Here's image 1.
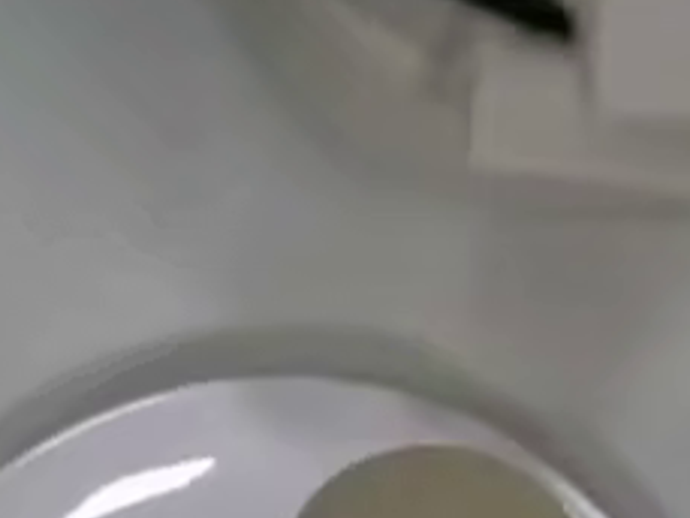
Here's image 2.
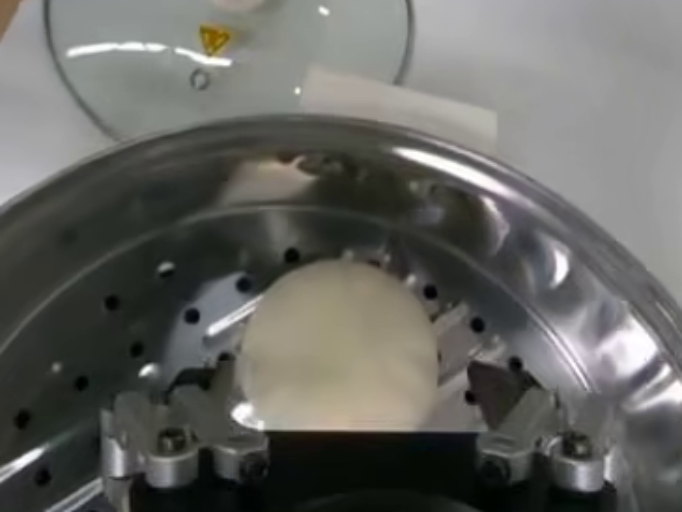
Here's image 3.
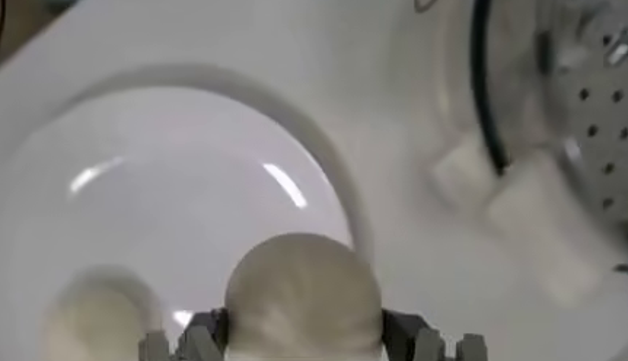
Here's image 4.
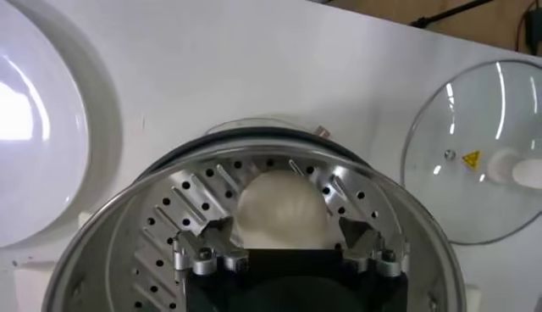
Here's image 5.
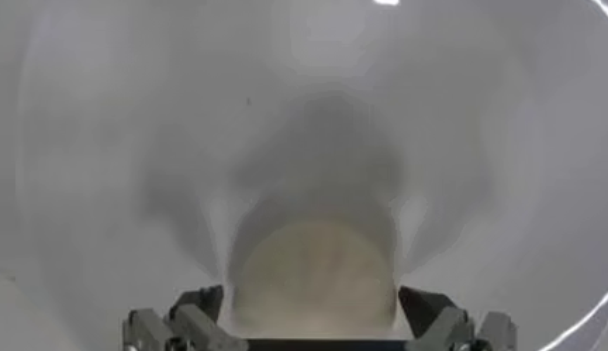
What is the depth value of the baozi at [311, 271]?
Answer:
233 mm.
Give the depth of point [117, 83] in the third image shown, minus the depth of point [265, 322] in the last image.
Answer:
161 mm.
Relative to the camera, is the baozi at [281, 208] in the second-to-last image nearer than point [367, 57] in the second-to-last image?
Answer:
Yes.
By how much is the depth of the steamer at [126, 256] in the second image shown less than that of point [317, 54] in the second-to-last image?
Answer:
117 mm.
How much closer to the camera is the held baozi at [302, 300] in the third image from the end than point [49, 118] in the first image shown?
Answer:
180 mm.
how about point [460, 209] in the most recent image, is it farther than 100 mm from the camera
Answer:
Yes.
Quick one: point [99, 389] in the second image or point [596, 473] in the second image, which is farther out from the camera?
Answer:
Point [99, 389] in the second image.
